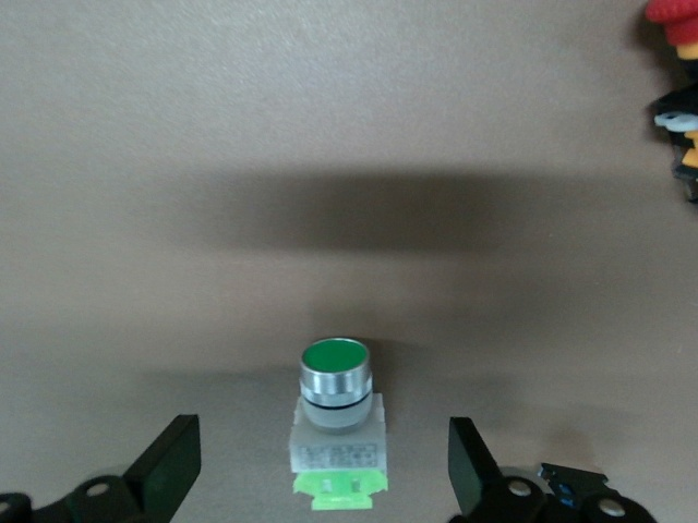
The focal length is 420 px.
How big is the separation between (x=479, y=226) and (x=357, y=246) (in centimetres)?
4.7

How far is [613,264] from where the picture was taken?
165 millimetres

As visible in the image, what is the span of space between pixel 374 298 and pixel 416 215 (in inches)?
1.45

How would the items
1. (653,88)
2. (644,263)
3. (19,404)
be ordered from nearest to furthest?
(653,88) < (644,263) < (19,404)

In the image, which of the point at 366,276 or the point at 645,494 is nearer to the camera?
the point at 366,276

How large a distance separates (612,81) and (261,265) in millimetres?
140

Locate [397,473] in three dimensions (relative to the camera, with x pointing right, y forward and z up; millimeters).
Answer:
(22, 201, -99)

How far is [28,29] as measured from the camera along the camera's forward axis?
136 mm

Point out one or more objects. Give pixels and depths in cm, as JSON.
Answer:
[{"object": "green button", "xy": [335, 420], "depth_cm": 16.2}]

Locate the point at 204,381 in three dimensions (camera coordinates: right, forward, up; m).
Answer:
(-0.064, 0.182, -0.050)

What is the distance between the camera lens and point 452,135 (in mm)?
148

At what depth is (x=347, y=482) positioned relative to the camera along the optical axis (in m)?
0.17

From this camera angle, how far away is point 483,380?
0.18 m

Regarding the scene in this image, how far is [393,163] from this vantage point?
5.97 inches

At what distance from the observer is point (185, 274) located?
16.5cm

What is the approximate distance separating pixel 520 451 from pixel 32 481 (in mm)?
232

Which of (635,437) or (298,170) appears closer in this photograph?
(298,170)

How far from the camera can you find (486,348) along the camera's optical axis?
17.7cm
